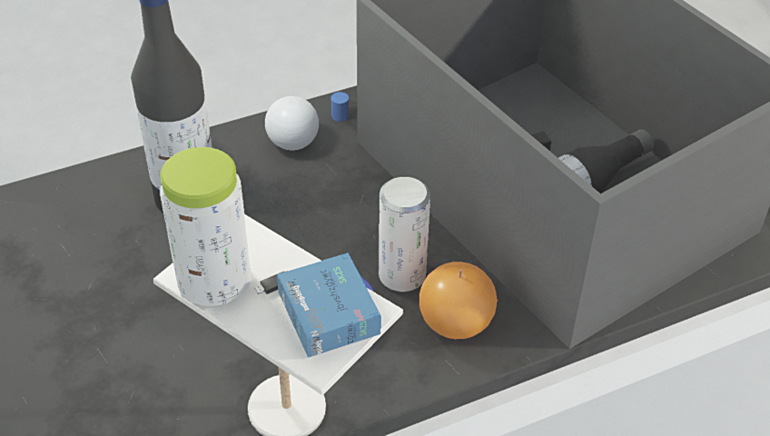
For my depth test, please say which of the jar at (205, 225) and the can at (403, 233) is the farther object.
can
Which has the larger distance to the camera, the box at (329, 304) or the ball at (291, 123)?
ball
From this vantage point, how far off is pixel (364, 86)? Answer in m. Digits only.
1.34
